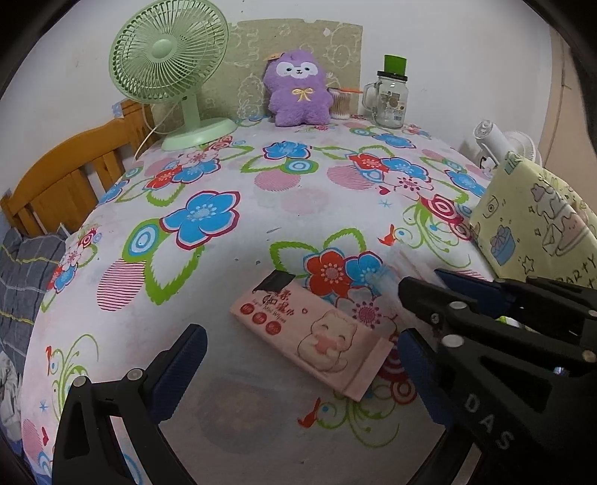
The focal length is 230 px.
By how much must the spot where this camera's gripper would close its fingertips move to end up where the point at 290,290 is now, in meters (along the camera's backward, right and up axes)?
(-0.010, -0.006, 0.016)

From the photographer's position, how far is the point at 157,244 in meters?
0.18

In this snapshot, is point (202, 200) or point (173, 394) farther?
point (202, 200)

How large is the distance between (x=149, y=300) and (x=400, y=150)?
1.360ft

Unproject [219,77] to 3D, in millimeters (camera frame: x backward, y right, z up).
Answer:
(-409, -201, 456)

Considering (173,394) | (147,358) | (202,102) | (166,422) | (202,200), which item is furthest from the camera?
(202,102)

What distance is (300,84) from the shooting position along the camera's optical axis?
37.3 cm

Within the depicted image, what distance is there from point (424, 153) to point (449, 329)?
15.22 inches

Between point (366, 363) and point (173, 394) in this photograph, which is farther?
point (366, 363)

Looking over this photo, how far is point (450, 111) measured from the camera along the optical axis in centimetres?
53.1

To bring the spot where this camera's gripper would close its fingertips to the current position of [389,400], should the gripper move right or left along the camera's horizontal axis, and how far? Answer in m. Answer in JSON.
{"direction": "right", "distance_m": 0.048}

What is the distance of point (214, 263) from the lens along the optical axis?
168mm

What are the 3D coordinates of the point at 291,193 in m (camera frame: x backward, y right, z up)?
(-0.231, -0.009, 0.069)

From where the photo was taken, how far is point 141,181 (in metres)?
0.28

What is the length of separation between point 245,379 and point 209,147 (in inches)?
15.39

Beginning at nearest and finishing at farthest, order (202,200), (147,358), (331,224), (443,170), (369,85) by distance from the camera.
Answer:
(147,358), (331,224), (202,200), (443,170), (369,85)

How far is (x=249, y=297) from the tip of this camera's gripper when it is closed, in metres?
0.04

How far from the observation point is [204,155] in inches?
12.98

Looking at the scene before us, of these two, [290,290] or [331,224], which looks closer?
[290,290]

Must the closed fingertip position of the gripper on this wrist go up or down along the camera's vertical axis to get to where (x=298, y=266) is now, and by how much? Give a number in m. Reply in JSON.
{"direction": "up", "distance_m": 0.031}

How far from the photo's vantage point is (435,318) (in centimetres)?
8.6

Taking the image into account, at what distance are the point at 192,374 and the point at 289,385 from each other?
5.1 centimetres

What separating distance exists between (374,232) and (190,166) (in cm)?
28.3

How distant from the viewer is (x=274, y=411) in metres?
0.10

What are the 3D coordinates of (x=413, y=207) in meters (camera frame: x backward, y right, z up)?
(-0.217, 0.119, 0.056)

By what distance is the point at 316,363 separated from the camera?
10.9cm
